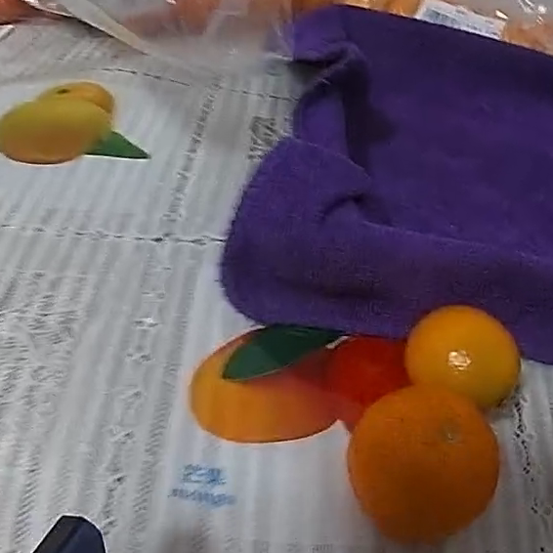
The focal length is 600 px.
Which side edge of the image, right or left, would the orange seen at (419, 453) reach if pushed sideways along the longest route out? left
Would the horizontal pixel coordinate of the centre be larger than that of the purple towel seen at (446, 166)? no
